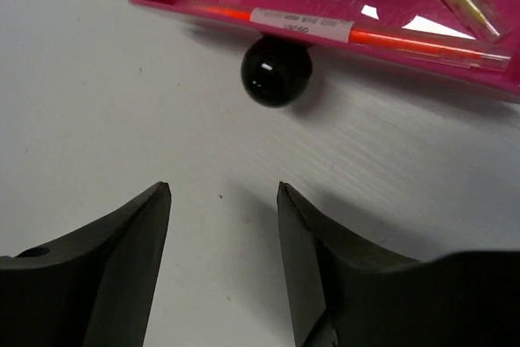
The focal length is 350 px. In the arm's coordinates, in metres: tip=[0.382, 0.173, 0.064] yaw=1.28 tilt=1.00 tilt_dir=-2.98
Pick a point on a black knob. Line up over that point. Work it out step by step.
Black knob: at (276, 64)
Where the gripper would land: (277, 180)
Offset right in the image ~ 0.023 m
Offset up in the image ~ 0.052 m
Image right, in the arm's axes = (cos(yaw), sin(yaw)) = (cos(1.28), sin(1.28)) = (0.287, 0.958)
Image up, in the arm's axes = (-sin(yaw), cos(yaw)) = (-0.958, 0.287)
Move = offset right * image right + offset up * image up = 0.023 * (0.287, 0.958) + 0.052 * (-0.958, 0.287) = (-0.043, 0.037) m
New position = tip + move = (0.382, 0.173) + (-0.043, 0.037) = (0.339, 0.210) m
Length of the move = sqrt((-0.043)**2 + 0.037**2) = 0.057 m
Already lined up (within 0.02 m)? 0.057 >= 0.02, so no
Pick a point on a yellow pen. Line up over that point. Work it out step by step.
Yellow pen: at (476, 12)
Where the gripper would land: (277, 180)
Offset right in the image ~ 0.089 m
Offset up in the image ~ 0.067 m
Image right, in the arm's axes = (cos(yaw), sin(yaw)) = (cos(1.28), sin(1.28)) = (0.287, 0.958)
Image up, in the arm's axes = (-sin(yaw), cos(yaw)) = (-0.958, 0.287)
Move = offset right * image right + offset up * image up = 0.089 * (0.287, 0.958) + 0.067 * (-0.958, 0.287) = (-0.039, 0.104) m
New position = tip + move = (0.382, 0.173) + (-0.039, 0.104) = (0.343, 0.277) m
Length of the move = sqrt((-0.039)**2 + 0.104**2) = 0.111 m
Already lined up (within 0.02 m)? 0.111 >= 0.02, so no
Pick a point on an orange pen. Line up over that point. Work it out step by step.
Orange pen: at (444, 49)
Where the gripper would land: (277, 180)
Offset right in the image ~ 0.080 m
Offset up in the image ~ 0.055 m
Image right, in the arm's axes = (cos(yaw), sin(yaw)) = (cos(1.28), sin(1.28)) = (0.287, 0.958)
Image up, in the arm's axes = (-sin(yaw), cos(yaw)) = (-0.958, 0.287)
Move = offset right * image right + offset up * image up = 0.080 * (0.287, 0.958) + 0.055 * (-0.958, 0.287) = (-0.030, 0.092) m
New position = tip + move = (0.382, 0.173) + (-0.030, 0.092) = (0.352, 0.265) m
Length of the move = sqrt((-0.030)**2 + 0.092**2) = 0.097 m
Already lined up (within 0.02 m)? 0.097 >= 0.02, so no
